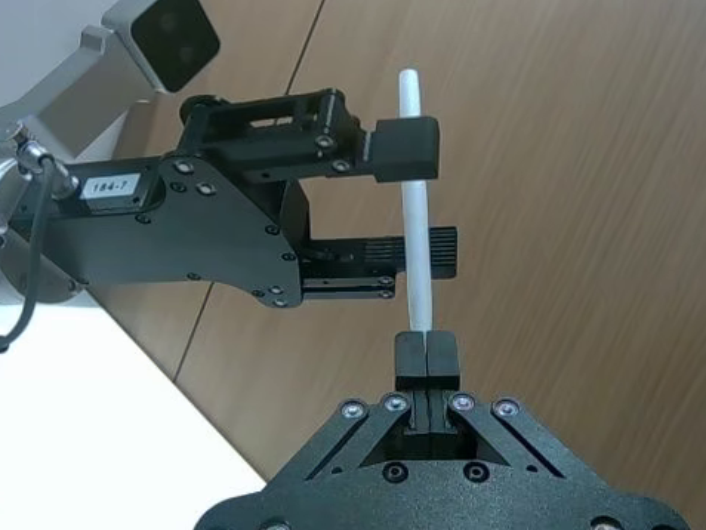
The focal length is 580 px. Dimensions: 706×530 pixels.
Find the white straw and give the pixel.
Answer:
(418,210)

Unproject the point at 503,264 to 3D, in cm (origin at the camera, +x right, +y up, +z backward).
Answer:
(15.3, 0.1, -58.1)

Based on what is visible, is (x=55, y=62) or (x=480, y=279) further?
(x=55, y=62)

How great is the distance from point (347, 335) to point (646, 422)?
13.90 inches

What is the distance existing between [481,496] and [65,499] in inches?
21.47

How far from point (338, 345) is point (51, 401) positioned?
35.4 centimetres

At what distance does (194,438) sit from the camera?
76.8 cm

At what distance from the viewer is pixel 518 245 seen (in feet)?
1.876

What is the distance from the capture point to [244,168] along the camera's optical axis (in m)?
0.187

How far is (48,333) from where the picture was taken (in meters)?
0.934

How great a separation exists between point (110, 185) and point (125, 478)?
0.499 meters

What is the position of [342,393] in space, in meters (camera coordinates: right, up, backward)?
(-0.012, -0.155, -0.708)

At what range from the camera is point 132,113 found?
128.0cm

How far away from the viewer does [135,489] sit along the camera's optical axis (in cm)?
60.7

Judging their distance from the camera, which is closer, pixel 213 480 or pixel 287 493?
pixel 287 493

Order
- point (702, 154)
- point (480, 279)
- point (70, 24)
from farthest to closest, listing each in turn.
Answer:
1. point (70, 24)
2. point (480, 279)
3. point (702, 154)

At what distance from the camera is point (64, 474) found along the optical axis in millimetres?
584

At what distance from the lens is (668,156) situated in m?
0.485
